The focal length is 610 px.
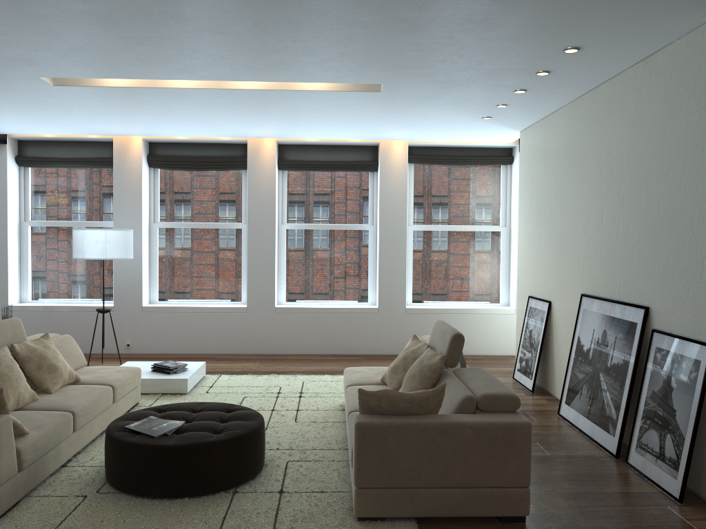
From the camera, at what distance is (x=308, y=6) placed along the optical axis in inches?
144

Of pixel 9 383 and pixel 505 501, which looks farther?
pixel 9 383

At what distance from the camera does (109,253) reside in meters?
7.30

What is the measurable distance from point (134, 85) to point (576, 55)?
12.5ft

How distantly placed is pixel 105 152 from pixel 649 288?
24.0ft

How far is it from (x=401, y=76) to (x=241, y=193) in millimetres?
4275

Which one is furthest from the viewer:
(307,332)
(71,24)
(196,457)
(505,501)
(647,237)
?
(307,332)

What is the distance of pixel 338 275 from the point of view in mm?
8934

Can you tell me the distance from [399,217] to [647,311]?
4481mm

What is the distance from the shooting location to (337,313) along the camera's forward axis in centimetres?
862

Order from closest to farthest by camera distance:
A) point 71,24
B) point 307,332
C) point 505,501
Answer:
point 505,501 → point 71,24 → point 307,332

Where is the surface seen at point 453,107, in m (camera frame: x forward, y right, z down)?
(6.33, 1.04, -1.62)

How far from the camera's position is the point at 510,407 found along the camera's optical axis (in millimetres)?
3625

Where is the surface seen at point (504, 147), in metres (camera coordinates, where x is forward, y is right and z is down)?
(8.84, 2.19, -1.70)

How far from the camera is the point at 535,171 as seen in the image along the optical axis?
705 centimetres

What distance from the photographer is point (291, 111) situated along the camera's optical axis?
21.7 feet

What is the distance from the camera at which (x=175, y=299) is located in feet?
29.1

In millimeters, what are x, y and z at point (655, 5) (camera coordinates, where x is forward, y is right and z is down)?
(3583, 1772, -1521)

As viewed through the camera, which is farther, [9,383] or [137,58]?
[137,58]

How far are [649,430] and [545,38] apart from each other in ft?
9.17

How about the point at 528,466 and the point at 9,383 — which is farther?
the point at 9,383

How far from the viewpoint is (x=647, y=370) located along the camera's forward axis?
439 cm

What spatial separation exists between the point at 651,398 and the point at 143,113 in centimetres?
571
